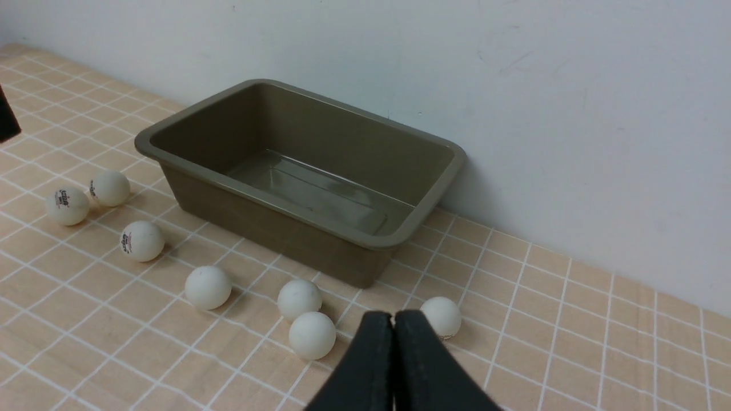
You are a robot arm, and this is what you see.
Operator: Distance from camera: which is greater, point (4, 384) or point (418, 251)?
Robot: point (418, 251)
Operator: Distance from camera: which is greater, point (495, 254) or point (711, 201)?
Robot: point (495, 254)
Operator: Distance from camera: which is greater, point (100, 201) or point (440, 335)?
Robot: point (100, 201)
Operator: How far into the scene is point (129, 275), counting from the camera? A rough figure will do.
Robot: 50 cm
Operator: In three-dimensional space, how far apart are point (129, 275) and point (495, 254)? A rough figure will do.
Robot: 39 cm
